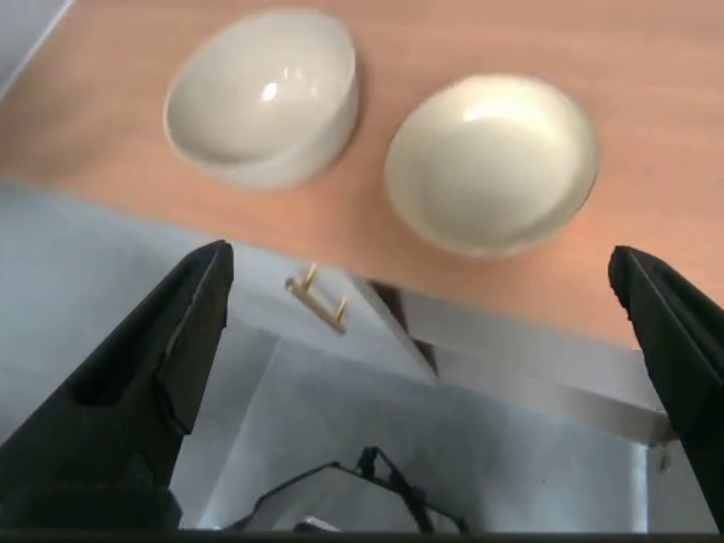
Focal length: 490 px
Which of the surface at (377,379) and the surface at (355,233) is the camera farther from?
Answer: the surface at (377,379)
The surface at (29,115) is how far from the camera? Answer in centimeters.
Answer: ~51.9 cm
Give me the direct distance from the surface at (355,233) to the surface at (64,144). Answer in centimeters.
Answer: ~32.2 cm
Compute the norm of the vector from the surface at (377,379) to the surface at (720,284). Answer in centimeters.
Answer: ~85.2 cm
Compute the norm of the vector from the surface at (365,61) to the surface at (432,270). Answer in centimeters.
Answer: ~22.4 cm
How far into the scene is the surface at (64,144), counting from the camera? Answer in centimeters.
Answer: ~48.3 cm
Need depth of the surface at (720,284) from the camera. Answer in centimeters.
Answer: ~27.3 cm
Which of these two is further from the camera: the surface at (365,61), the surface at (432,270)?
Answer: the surface at (365,61)
